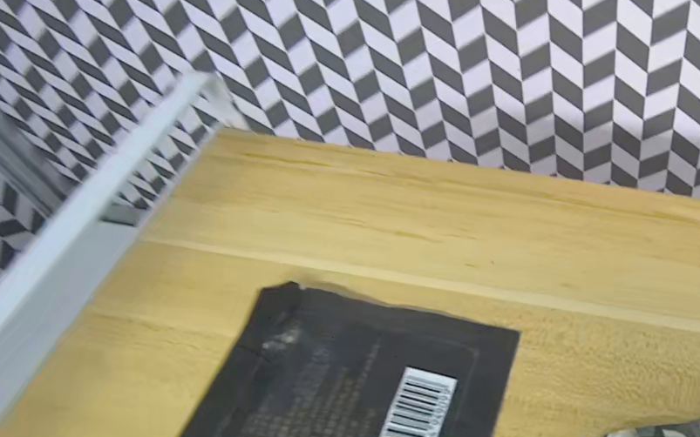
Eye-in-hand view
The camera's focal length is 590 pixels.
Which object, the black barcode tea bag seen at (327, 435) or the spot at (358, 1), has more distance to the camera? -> spot at (358, 1)
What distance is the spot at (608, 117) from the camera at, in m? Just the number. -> 0.414
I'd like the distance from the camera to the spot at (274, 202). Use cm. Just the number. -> 25.9
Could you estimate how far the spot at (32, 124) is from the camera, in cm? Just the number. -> 75.0
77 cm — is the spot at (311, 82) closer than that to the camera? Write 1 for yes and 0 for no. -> 1
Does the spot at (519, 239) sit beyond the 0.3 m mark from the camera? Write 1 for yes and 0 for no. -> 0
